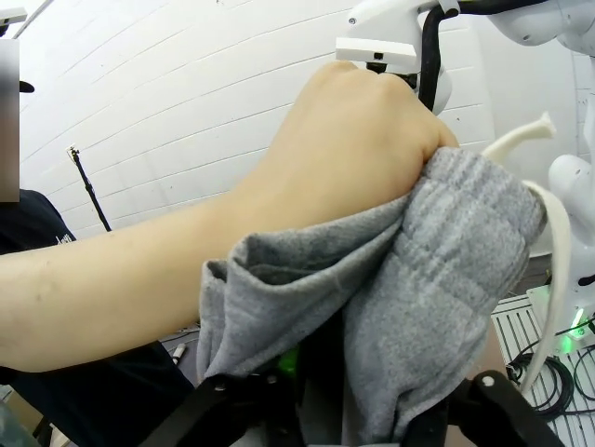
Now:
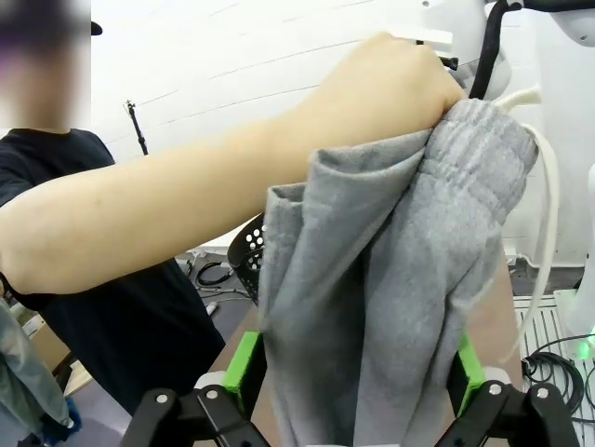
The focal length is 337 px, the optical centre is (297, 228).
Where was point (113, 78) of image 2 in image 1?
[56, 124]
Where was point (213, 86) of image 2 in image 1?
[155, 123]
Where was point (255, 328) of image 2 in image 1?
hidden
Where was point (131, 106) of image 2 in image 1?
[75, 153]
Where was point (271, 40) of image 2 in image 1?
[209, 71]
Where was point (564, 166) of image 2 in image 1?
[517, 161]
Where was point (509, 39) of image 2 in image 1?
[450, 44]
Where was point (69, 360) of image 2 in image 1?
[46, 421]
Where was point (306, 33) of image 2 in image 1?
[244, 60]
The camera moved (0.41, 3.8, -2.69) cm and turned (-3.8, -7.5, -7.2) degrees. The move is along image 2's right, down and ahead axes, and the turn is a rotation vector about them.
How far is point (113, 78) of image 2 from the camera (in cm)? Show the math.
Same point in image 1: (56, 124)
Lens distortion: too large to triangulate
Depth: about 211.4 cm
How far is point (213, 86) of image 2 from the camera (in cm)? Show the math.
Same point in image 1: (155, 123)
Lens distortion: too large to triangulate
Depth: about 190.7 cm
